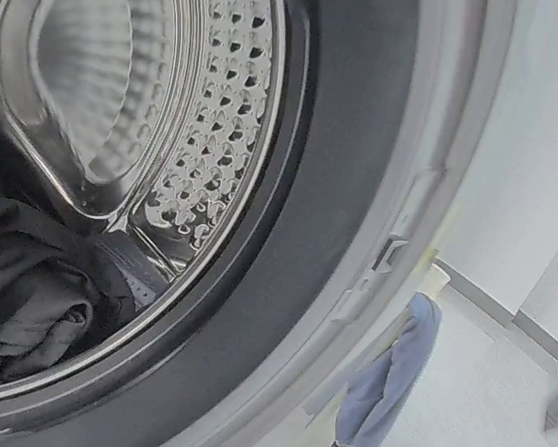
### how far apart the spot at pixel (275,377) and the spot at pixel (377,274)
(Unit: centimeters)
7.8

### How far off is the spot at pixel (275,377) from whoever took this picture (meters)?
0.190

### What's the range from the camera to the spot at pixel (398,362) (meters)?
0.493

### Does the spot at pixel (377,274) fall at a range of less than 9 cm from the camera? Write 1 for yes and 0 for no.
0

